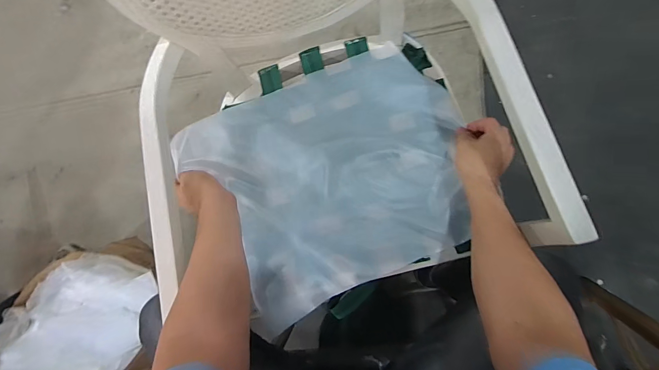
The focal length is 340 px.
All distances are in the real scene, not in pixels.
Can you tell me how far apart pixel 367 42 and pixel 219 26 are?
0.958ft

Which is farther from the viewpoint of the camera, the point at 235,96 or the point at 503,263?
the point at 235,96

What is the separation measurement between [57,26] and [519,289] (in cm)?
191.8

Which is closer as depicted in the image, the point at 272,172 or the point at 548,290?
the point at 548,290

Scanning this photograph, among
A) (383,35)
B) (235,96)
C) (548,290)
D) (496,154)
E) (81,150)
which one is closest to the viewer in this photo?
(548,290)

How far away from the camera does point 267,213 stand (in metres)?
0.665

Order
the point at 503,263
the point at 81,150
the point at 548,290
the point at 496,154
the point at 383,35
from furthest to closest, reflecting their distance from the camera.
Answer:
the point at 81,150 → the point at 383,35 → the point at 496,154 → the point at 503,263 → the point at 548,290

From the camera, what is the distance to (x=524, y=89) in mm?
437

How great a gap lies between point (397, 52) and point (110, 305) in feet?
3.247

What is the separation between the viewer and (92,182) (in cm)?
126.2

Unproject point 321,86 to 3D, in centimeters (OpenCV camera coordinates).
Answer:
(-1.5, -19.7, 68.0)

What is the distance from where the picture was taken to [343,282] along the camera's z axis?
62.5cm

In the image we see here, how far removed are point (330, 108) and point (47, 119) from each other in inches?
46.34

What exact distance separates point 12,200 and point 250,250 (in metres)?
1.223

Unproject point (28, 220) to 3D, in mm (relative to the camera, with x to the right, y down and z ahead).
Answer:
(-1083, 127, 1224)

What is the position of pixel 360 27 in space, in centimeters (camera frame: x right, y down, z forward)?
(10.3, -51.7, 111.6)

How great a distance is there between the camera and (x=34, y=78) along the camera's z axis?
1429 millimetres

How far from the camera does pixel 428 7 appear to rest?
44.64 inches

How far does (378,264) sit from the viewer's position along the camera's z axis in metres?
0.620

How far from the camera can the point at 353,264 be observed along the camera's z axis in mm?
628

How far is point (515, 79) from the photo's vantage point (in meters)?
0.442

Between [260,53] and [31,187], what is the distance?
988 mm
